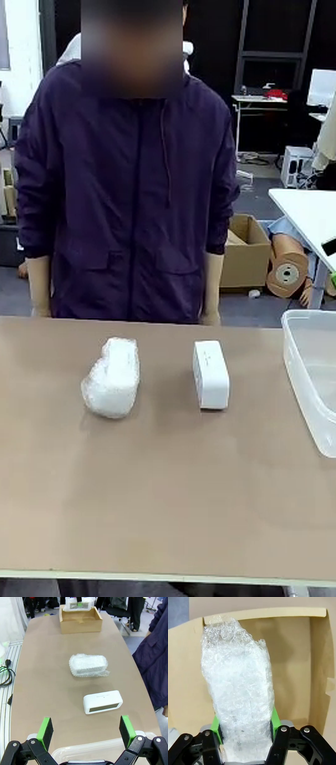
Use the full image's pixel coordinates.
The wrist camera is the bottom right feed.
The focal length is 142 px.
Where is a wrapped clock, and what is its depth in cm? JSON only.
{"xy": [236, 691], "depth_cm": 11.2}
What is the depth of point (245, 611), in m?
0.18
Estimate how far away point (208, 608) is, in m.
0.27
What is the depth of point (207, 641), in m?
0.11
